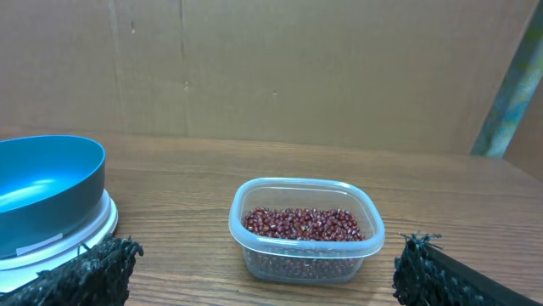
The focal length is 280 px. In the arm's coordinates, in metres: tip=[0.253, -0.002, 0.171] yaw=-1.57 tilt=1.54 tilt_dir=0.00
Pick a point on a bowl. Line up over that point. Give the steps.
Bowl: at (52, 164)
Going straight down, the gripper lands: below the image
Offset right in the image ≈ -0.278 m
Offset up in the image ≈ 0.237 m
Image right, in the arm's axes = (cos(yaw), sin(yaw)) = (cos(-1.57), sin(-1.57)) = (0.001, -1.000)
Image up, in the arm's axes = (-sin(yaw), cos(yaw)) = (1.000, 0.001)
Move = offset right · image right + offset up · image up = -0.278 · (0.001, -1.000) + 0.237 · (1.000, 0.001) = (0.237, 0.278) m
Target = tip + move = (0.253, -0.002) + (0.237, 0.278) = (0.490, 0.276) m
Distance to move = √(0.237² + 0.278²) = 0.365 m
Lined up before the move (within 0.02 m)? 0.365 ≥ 0.02, so no
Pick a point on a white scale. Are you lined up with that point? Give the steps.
White scale: at (47, 255)
Going straight down, the gripper lands: below the image
Offset right in the image ≈ -0.207 m
Offset up in the image ≈ 0.121 m
Image right, in the arm's axes = (cos(yaw), sin(yaw)) = (cos(-1.57), sin(-1.57)) = (0.001, -1.000)
Image up, in the arm's axes = (-sin(yaw), cos(yaw)) = (1.000, 0.001)
Move = offset right · image right + offset up · image up = -0.207 · (0.001, -1.000) + 0.121 · (1.000, 0.001) = (0.121, 0.207) m
Target = tip + move = (0.253, -0.002) + (0.121, 0.207) = (0.374, 0.205) m
Distance to move = √(0.121² + 0.207²) = 0.240 m
Lined up (within 0.02 m)? 0.240 ≥ 0.02, so no
